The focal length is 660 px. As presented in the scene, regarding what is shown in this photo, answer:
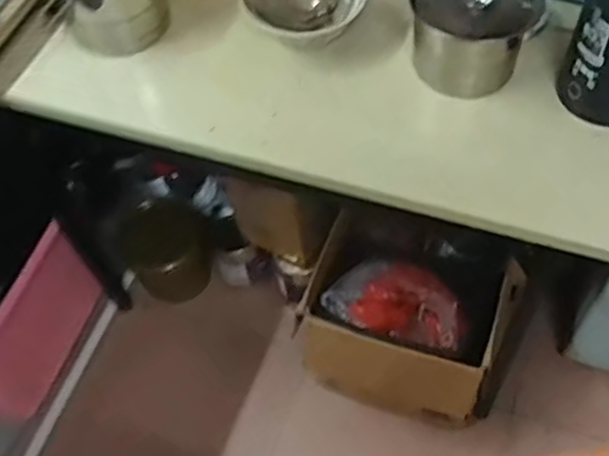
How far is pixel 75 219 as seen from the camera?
152.9cm

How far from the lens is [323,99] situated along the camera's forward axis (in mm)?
1017

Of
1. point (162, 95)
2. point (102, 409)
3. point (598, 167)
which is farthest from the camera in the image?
point (102, 409)

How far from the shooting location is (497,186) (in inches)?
38.00

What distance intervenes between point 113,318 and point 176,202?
325 millimetres

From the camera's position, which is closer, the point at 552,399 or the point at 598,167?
the point at 598,167

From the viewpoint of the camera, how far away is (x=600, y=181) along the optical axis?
911mm

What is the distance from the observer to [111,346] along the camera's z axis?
5.502 feet

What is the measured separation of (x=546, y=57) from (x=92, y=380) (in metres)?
1.260

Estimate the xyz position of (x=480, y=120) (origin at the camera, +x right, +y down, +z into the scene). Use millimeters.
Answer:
(260, -157, 976)

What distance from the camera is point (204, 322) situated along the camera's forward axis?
1720 mm

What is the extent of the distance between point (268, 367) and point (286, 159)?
0.765 metres

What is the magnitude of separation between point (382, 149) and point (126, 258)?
0.837 m

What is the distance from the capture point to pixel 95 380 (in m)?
1.655

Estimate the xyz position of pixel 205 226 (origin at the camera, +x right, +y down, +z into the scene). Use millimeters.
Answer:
(-241, 1, 1703)

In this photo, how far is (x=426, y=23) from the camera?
92.9 cm

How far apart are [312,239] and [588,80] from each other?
69.3cm

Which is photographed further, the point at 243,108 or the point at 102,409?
the point at 102,409

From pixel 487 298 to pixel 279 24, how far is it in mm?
677

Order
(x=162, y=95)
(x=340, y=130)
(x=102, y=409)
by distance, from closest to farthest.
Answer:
(x=340, y=130), (x=162, y=95), (x=102, y=409)

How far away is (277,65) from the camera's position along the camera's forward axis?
3.432ft

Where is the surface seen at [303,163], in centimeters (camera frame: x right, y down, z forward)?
(0.1, -9.3, 100.2)

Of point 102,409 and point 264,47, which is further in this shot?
point 102,409
